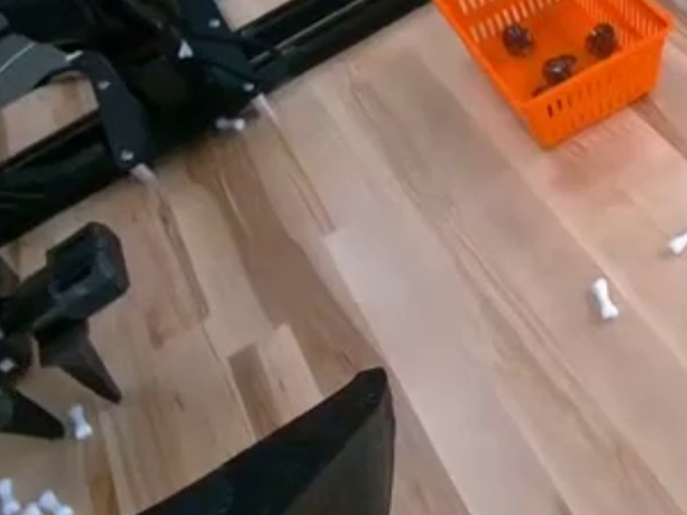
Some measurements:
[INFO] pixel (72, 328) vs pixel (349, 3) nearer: Pixel (72, 328).
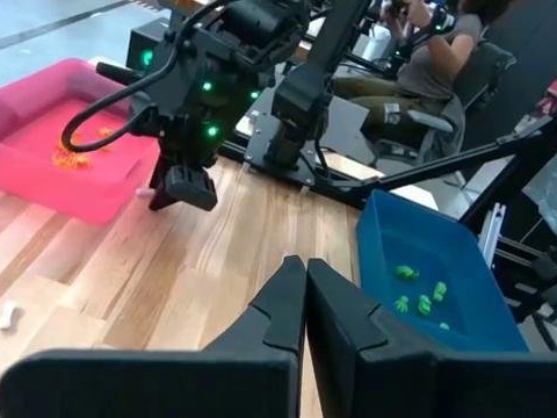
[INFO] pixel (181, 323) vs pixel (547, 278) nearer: Pixel (181, 323).
